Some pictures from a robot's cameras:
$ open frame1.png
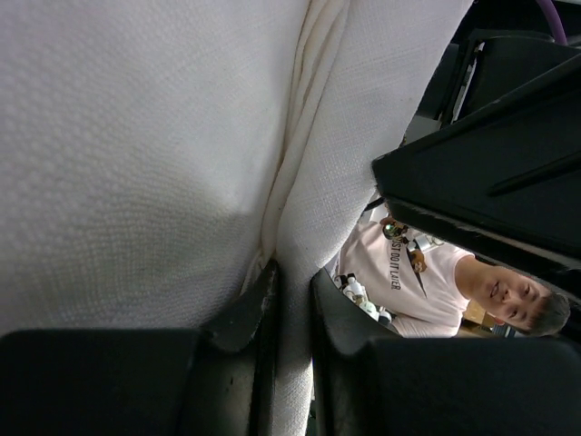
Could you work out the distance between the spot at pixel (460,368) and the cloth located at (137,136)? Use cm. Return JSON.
{"answer_cm": 6.7}

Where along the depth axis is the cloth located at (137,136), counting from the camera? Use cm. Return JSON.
{"answer_cm": 7.0}

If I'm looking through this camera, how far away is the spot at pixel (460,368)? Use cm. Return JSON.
{"answer_cm": 3.2}

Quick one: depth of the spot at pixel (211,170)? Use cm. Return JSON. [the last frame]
{"answer_cm": 9.6}

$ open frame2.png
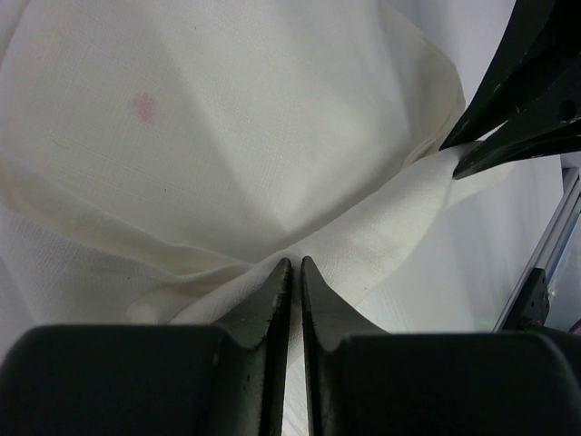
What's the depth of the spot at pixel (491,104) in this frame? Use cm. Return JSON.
{"answer_cm": 18.1}

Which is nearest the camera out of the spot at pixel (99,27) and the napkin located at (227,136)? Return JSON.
{"answer": "spot at pixel (99,27)"}

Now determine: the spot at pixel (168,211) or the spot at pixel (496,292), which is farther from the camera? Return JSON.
{"answer": "spot at pixel (496,292)"}

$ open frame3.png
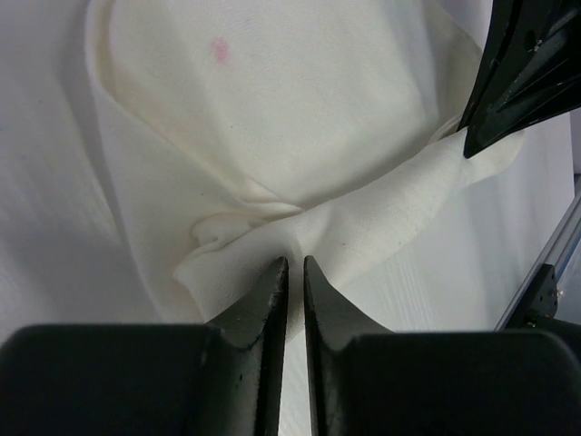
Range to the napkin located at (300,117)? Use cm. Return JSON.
{"answer_cm": 16.8}

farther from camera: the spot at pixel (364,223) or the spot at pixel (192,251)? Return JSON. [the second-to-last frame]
{"answer": "spot at pixel (364,223)"}

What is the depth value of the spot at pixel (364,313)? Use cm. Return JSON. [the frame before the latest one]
{"answer_cm": 21.1}

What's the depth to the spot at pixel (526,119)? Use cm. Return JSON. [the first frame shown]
{"answer_cm": 10.1}

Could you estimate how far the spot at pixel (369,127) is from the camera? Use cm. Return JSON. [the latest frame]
{"answer_cm": 20.1}

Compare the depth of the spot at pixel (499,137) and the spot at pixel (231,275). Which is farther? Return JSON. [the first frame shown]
{"answer": "spot at pixel (231,275)"}

